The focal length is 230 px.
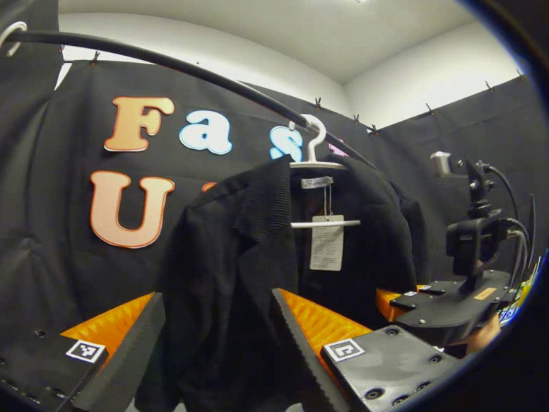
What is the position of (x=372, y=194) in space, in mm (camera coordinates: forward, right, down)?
(303, 142, -15)

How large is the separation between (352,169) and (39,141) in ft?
3.450

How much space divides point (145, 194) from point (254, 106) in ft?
2.313

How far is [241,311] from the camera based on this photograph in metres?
0.256

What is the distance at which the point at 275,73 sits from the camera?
1690 mm

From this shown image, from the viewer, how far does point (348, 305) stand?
28.9 centimetres

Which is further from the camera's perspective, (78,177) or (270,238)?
(78,177)

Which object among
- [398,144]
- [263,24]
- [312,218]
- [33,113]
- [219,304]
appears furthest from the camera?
[263,24]

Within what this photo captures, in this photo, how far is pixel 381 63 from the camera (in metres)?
2.019

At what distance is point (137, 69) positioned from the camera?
0.741 meters

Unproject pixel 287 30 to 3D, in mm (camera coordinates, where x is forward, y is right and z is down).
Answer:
(1535, 282, -1855)

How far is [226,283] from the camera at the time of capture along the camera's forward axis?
257mm

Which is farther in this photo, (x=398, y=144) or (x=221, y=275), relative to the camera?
(x=398, y=144)

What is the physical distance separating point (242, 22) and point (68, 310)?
261.1 centimetres

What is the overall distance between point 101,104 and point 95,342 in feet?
3.374

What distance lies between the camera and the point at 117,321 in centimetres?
8.3

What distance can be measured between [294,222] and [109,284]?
2.663 feet

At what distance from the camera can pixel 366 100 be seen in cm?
213.6

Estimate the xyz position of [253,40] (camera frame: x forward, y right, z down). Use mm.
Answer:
(1615, -73, -1774)

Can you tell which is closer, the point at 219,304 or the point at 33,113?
the point at 219,304

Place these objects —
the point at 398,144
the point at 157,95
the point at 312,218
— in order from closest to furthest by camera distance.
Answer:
1. the point at 312,218
2. the point at 157,95
3. the point at 398,144

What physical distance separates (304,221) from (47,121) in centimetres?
103.9

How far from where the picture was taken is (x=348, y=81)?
233.8cm
